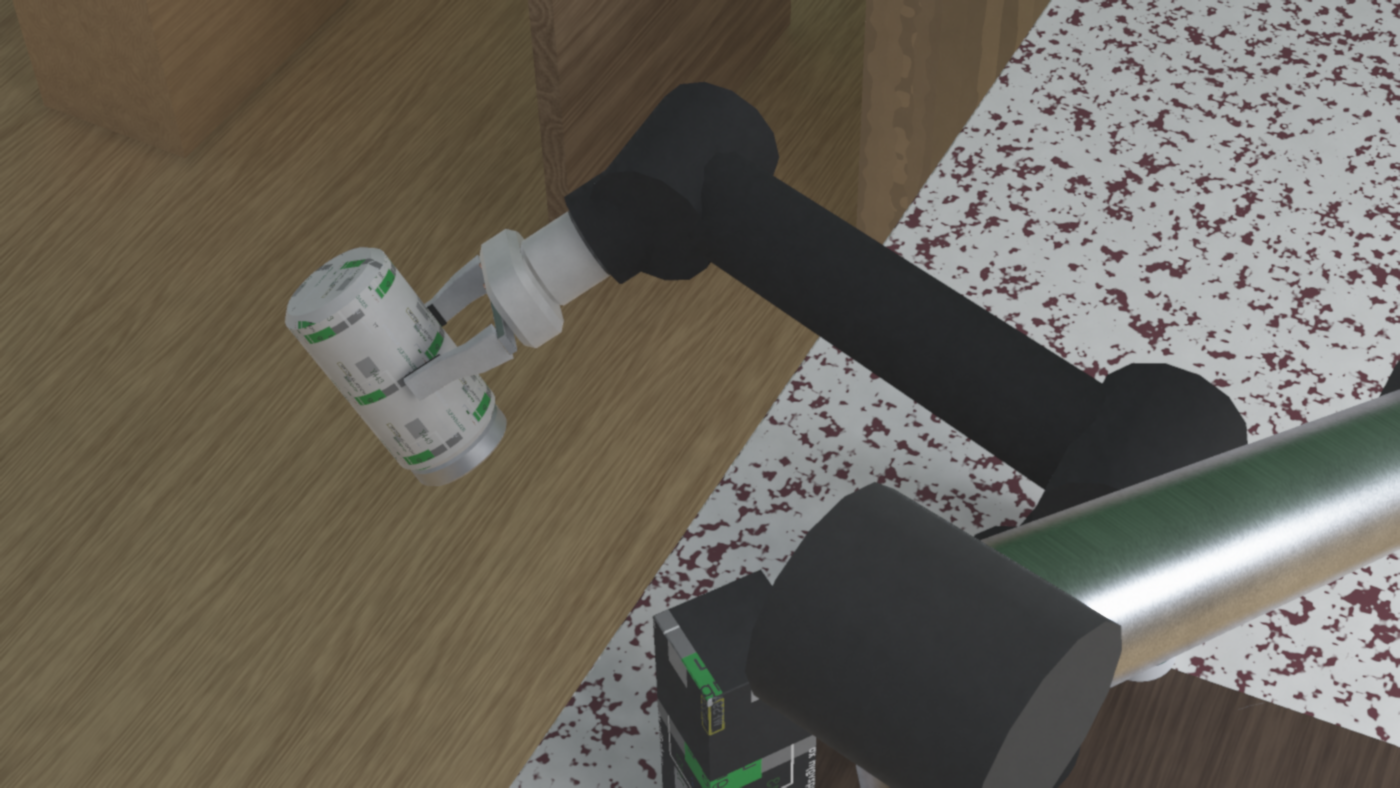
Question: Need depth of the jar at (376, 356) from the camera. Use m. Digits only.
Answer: 1.41

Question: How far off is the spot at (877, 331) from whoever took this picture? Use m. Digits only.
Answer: 1.29

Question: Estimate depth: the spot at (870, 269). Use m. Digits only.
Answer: 1.31

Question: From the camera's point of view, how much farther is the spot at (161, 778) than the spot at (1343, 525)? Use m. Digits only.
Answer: 1.38

